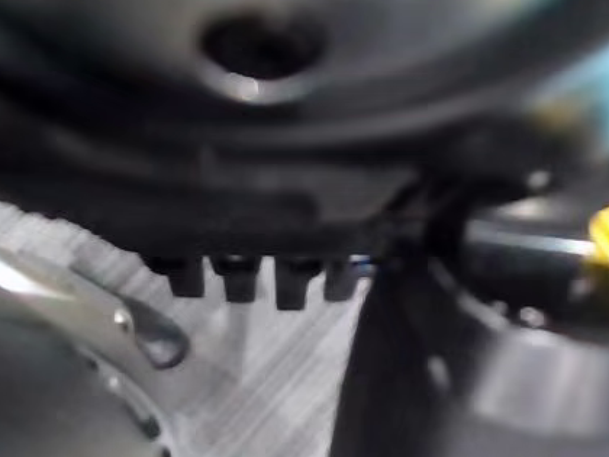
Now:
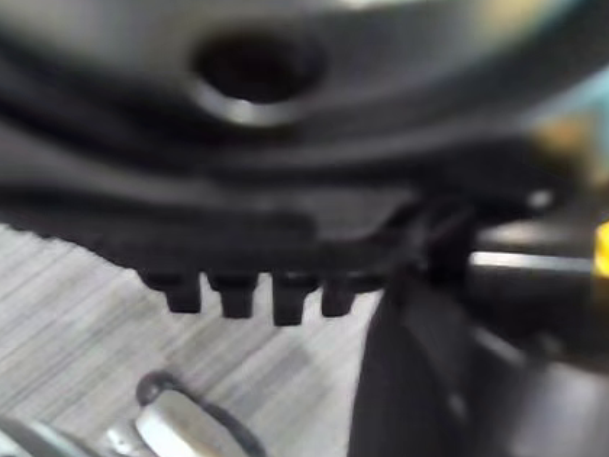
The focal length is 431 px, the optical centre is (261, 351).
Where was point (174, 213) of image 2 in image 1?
on the gripper
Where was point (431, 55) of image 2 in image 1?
moved
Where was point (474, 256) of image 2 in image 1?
moved
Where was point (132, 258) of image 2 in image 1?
on the gripper
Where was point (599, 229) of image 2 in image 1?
moved
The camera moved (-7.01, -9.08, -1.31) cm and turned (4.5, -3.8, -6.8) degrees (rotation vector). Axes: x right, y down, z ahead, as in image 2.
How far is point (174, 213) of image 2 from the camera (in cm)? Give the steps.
Same point in image 1: it moves with the camera, so can't triangulate
Estimated depth: about 5.2 cm
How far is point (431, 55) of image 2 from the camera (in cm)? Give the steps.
Same point in image 1: it moved, so can't triangulate
Estimated depth: about 4.1 cm
